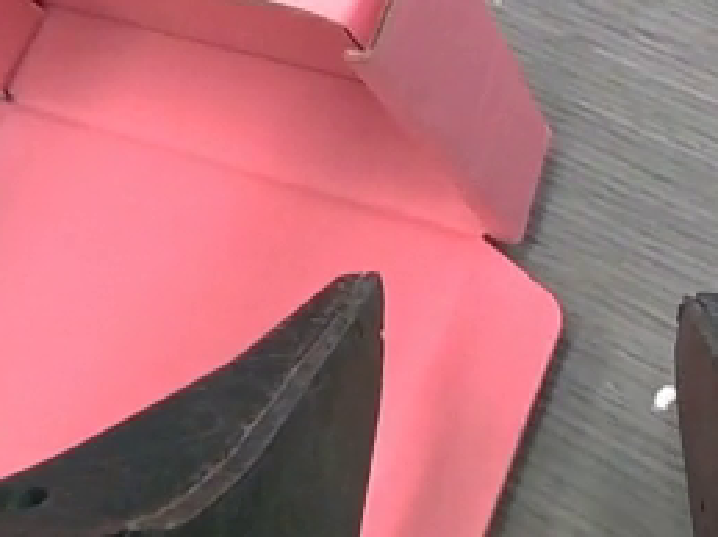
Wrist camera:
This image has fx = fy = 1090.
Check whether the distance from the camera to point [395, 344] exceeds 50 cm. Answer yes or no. No.
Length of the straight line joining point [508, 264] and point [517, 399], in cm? About 2.6 cm.
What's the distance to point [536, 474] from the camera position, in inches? About 8.0 in.
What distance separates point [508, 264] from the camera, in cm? About 20.8 cm.
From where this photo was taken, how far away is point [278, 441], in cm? About 9.8 cm.
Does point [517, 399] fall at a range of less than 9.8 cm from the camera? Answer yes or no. No.
